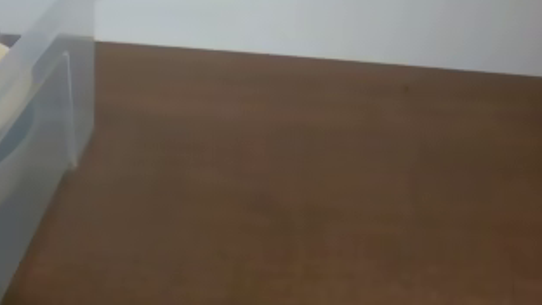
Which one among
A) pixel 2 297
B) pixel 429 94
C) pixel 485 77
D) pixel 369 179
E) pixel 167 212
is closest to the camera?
pixel 2 297

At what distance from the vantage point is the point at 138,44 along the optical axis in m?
0.618

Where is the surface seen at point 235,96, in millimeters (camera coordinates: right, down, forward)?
(-33, -54, 529)

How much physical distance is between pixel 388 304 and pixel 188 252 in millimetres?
123

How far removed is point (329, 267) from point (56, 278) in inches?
6.33

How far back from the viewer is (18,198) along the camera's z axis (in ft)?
1.044

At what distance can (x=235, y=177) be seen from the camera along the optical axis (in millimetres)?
422

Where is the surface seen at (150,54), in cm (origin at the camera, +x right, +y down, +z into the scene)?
(-12.9, -10.5, 59.8)

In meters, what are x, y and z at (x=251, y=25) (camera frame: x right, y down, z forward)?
(-0.021, -0.138, 0.602)

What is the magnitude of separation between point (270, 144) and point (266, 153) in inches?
0.50

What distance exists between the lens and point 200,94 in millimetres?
528

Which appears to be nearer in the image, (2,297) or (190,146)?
(2,297)

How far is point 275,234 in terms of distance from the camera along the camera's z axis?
373 millimetres

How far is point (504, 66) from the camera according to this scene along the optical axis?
614 millimetres

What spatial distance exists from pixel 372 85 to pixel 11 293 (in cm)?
38.1

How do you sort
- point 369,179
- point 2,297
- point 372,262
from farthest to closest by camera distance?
1. point 369,179
2. point 372,262
3. point 2,297

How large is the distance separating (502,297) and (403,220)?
3.14 inches

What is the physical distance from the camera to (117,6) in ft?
1.965

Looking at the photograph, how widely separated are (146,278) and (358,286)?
0.409 feet

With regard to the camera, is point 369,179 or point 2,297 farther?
point 369,179

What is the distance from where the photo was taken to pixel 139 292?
1.062ft

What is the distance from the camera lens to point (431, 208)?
40.6cm

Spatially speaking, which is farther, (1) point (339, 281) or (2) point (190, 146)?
(2) point (190, 146)
